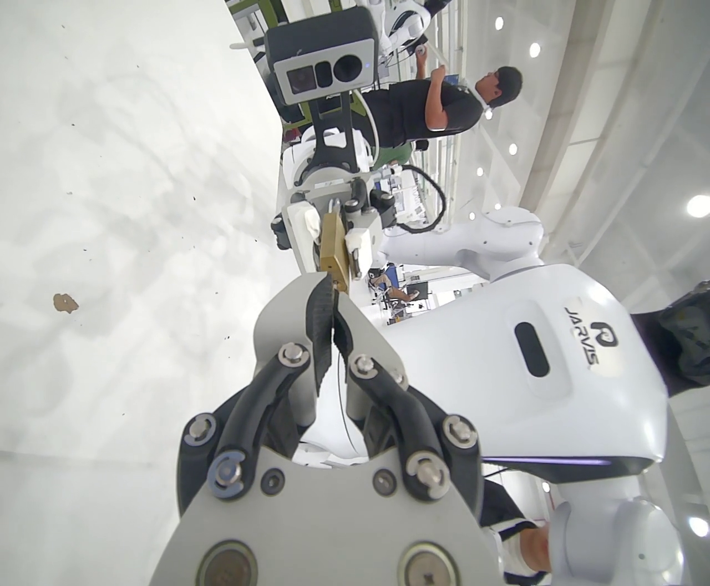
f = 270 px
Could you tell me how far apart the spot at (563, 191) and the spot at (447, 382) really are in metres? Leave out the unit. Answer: 5.596
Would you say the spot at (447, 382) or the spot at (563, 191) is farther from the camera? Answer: spot at (563, 191)
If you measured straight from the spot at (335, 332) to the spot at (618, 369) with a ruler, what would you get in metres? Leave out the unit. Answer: 0.360
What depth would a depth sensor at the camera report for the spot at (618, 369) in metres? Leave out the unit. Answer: 0.273
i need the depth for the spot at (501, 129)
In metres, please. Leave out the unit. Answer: 4.670
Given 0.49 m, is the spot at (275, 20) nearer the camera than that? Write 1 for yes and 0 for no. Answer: 0
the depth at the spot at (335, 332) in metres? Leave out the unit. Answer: 0.112
